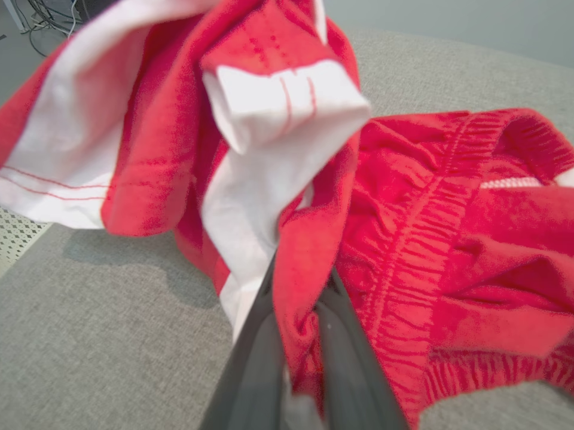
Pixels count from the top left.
How far off is the point at x=380, y=45 from whoever took this picture (centimeters)? Write numbers in words.

twenty-five centimetres

How far off is the point at x=200, y=408 from whoever took this picture (centimeters)? Write numbers in words.

eleven centimetres

How far off is the point at x=182, y=289 from whoever took this picture (centimeters)? Write numbers in words.

thirteen centimetres

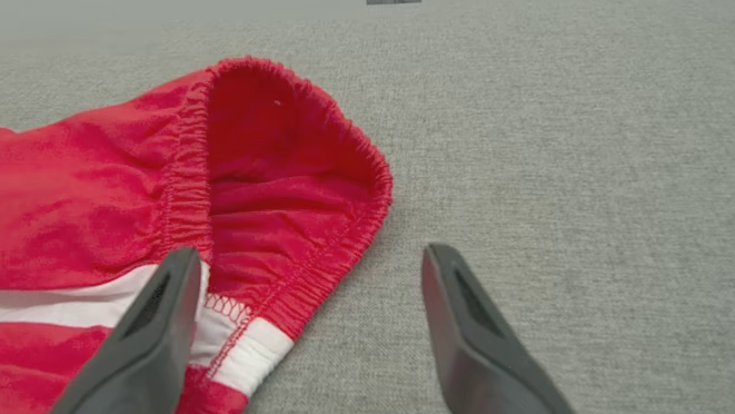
How far off is the waistband @ x=304, y=138 from whoever took this picture (centimeters)? Write numbers in words.

eighteen centimetres

How far off is the point at x=698, y=176 from whoever took this picture (centimeters)? Write numbers in words.

twenty-one centimetres

How far off is the point at x=99, y=147 from whoever took this picture (centimeters)? Write numbers in words.

eighteen centimetres

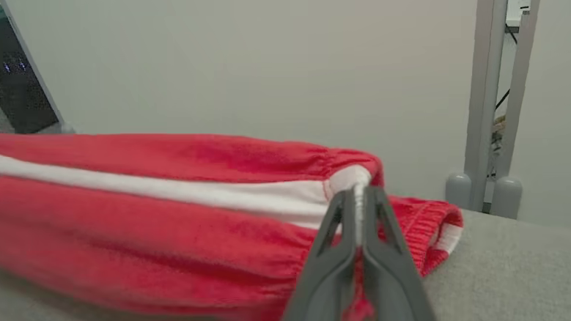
How far off is the point at x=443, y=83 from whoever took this picture (centimeters)? Write numbers in words.

forty-three centimetres

How far off is the grey metal post @ x=489, y=45 from whoever took this picture (centimeters)? Write numbers in words.

thirty-eight centimetres

How far off is the point at x=507, y=147 from whoever took this picture (centimeters)? Write numbers in words.

forty-three centimetres

